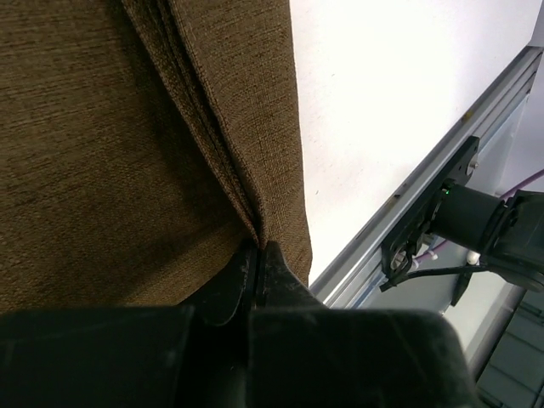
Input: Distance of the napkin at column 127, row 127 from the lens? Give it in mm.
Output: 109
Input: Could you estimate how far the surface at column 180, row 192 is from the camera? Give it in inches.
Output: 5.1
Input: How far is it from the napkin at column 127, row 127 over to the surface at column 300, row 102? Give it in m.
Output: 0.089
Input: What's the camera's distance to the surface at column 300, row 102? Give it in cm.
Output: 16.8
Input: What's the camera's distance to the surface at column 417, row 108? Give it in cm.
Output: 26.7
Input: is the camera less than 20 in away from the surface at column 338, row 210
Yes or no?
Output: yes
